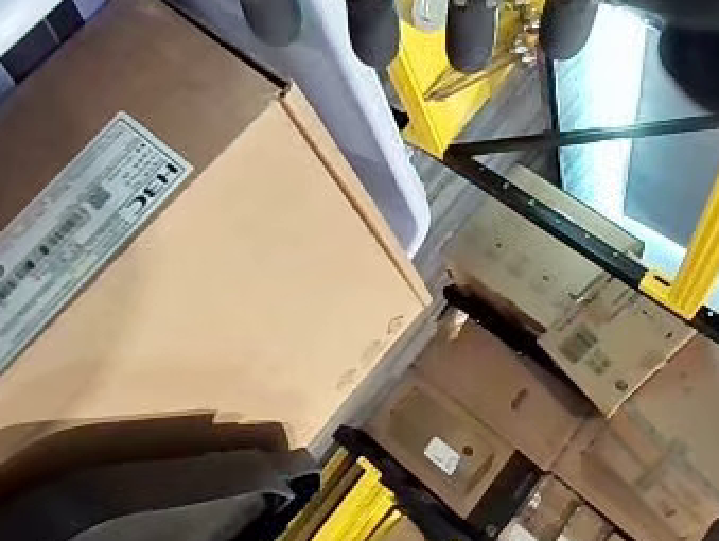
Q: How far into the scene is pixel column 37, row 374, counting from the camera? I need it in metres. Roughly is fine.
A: 0.28m
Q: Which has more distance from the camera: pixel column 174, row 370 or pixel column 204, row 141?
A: pixel column 174, row 370
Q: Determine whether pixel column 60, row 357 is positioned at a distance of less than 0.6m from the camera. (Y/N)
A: Y
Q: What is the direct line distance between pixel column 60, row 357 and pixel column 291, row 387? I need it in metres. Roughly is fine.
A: 0.16m
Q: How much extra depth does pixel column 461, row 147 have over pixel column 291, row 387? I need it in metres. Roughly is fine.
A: 0.68m
